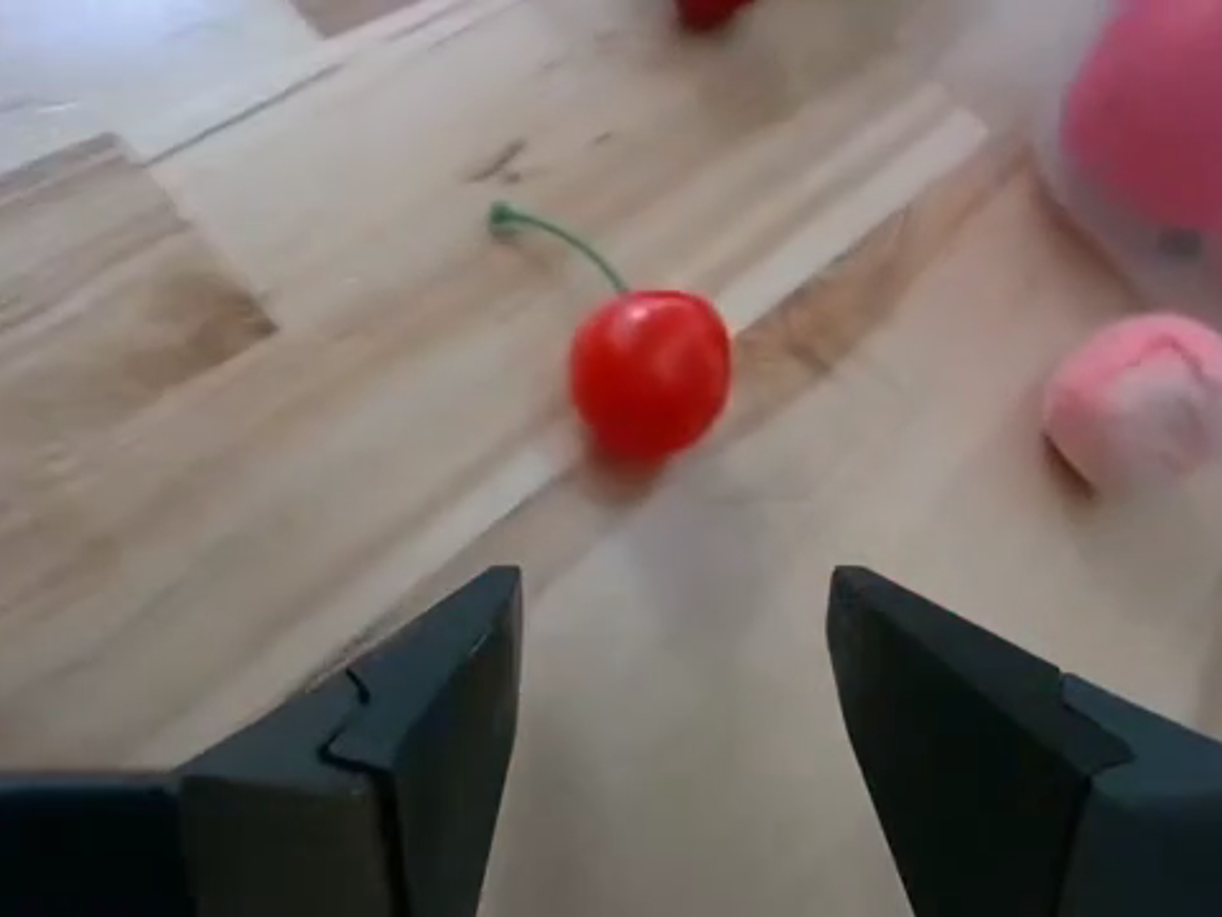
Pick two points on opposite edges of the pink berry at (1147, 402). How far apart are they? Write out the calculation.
Real size: about 2.7 cm
Endpoints: (1093, 337), (1199, 464)
Size in pixels = sqrt((1199 - 1093)^2 + (464 - 337)^2) = 165 px
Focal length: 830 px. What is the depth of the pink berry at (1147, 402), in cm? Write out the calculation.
Depth = focal length * real size / size in pixels = 830 * 2.7 / 165 = 13.6 cm
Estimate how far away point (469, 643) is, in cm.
8.0
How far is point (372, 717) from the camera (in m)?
0.07
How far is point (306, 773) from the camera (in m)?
0.06
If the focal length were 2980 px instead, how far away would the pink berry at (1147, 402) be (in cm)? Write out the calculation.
Depth = focal length * real size / size in pixels = 2980 * 2.7 / 165 = 48.8 cm
